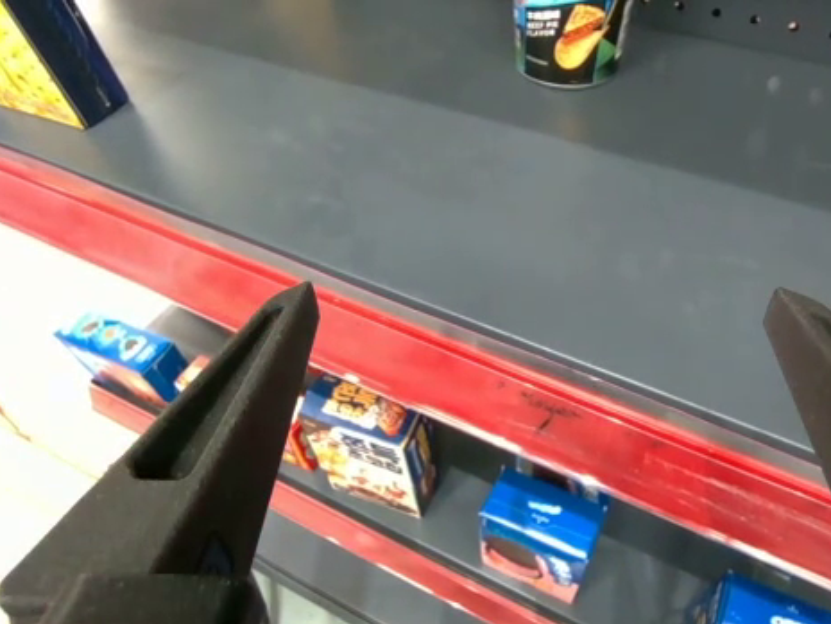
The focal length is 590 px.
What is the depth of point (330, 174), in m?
0.333
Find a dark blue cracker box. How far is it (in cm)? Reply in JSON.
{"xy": [131, 357], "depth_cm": 61.9}
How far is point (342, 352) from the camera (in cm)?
30.8
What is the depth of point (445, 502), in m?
0.593
